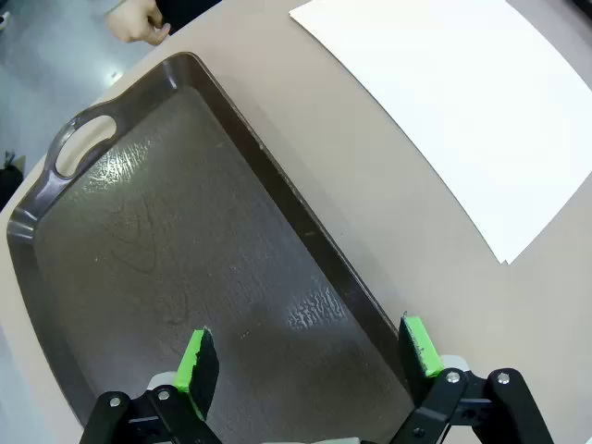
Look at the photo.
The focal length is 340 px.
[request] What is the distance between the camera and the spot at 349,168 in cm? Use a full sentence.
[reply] The spot at 349,168 appears at a camera distance of 25.1 centimetres.
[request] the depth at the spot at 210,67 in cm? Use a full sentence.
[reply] The distance between the lens and the spot at 210,67 is 28.7 centimetres.
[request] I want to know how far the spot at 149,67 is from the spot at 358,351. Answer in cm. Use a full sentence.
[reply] The direct distance between the spot at 149,67 and the spot at 358,351 works out to 32.8 centimetres.
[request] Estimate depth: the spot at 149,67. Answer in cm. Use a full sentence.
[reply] The distance from the camera to the spot at 149,67 is 29.8 centimetres.
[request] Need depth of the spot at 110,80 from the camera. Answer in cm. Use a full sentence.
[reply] The camera is separated from the spot at 110,80 by 144.5 centimetres.
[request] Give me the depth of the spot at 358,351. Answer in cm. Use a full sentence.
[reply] The picture puts the spot at 358,351 at a depth of 22.4 centimetres.
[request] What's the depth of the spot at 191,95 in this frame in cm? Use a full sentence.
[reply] The spot at 191,95 lies at roughly 27.8 centimetres from the camera.
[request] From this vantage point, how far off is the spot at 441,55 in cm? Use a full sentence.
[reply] The distance from the camera to the spot at 441,55 is 25.5 centimetres.
